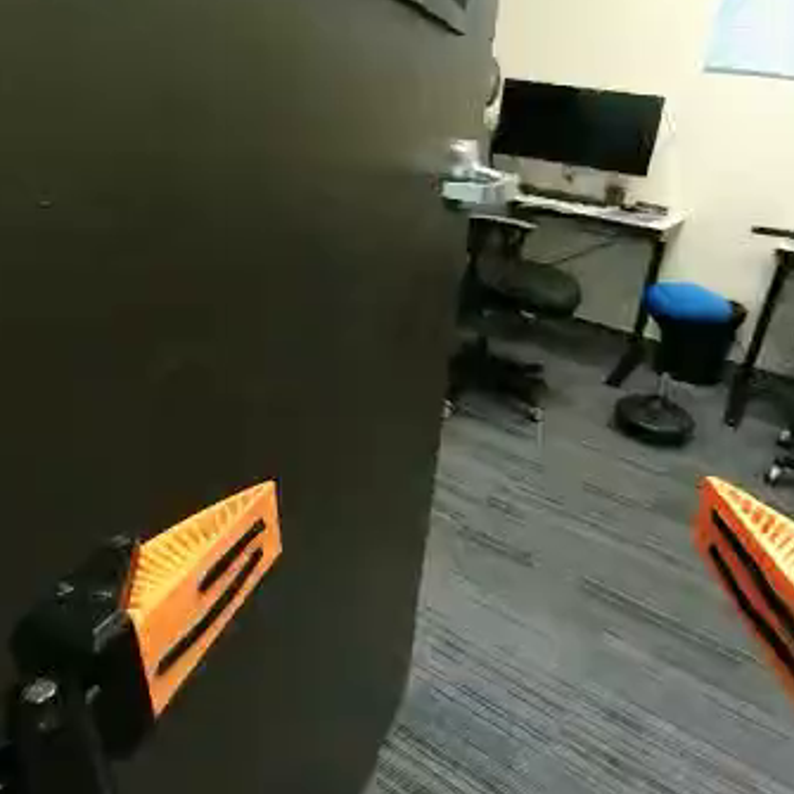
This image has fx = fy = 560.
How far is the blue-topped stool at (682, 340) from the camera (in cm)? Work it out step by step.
True size: about 62.5 cm
Edge pixels: (644, 439), (703, 286)
Apparent size = sqrt((703 - 644)^2 + (439 - 286)^2) = 164 px
Distance from the camera = focal length * true size / apparent size = 560 * 62.5 / 164 = 213.4 cm
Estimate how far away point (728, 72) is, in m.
2.582
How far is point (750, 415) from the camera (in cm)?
262.2
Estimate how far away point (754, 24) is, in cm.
248.3
